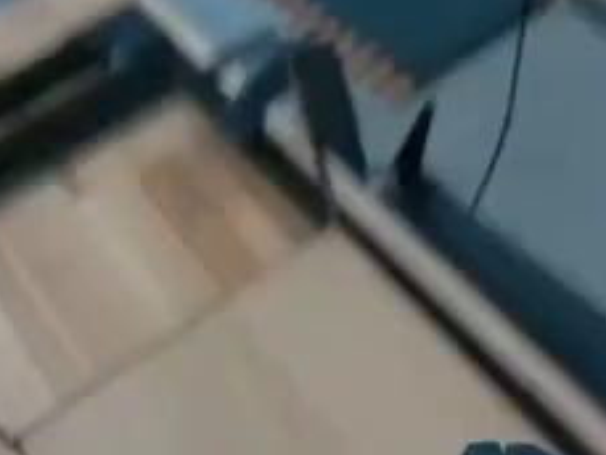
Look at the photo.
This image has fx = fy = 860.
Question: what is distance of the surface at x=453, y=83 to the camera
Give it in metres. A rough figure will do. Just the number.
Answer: 1.82

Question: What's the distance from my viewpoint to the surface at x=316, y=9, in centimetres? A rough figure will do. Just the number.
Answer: 205

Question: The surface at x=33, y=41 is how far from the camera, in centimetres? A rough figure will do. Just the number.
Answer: 72

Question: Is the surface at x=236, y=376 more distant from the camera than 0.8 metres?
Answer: no

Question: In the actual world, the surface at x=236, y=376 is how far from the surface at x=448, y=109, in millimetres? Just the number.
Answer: 1406

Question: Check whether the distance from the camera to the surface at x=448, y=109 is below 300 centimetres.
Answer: yes

